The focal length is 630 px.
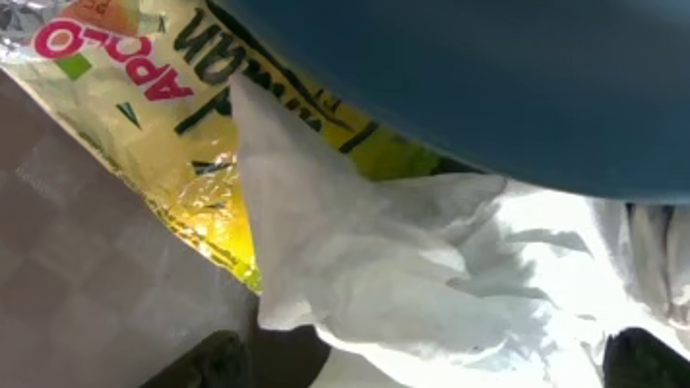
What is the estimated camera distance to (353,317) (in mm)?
107

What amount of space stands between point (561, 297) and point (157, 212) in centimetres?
8.0

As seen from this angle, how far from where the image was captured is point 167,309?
14.9 cm

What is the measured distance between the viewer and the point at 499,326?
111 millimetres

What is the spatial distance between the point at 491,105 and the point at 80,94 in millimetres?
76

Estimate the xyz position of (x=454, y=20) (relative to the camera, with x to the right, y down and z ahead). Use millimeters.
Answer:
(21, -33, 115)

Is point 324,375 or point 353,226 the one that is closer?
point 353,226

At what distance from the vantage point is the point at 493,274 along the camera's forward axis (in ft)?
0.38

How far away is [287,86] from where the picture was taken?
12.3 cm

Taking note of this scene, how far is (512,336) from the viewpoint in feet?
0.36

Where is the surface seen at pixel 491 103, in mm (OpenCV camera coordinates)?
(25, -15, 103)

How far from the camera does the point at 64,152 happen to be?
14.0cm

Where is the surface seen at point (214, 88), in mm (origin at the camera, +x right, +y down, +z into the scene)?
(-25, -20, 123)

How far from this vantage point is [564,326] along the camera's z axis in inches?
4.54

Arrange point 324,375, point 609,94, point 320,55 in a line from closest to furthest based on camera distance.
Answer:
point 320,55 < point 609,94 < point 324,375

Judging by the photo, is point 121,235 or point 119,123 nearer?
point 119,123

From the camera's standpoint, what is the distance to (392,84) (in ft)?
0.31

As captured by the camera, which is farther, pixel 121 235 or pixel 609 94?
pixel 121 235

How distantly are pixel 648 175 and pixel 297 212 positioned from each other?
0.189 feet

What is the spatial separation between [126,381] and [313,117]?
0.251 feet

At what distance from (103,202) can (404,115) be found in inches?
3.17

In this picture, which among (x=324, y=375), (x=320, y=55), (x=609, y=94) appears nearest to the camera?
(x=320, y=55)
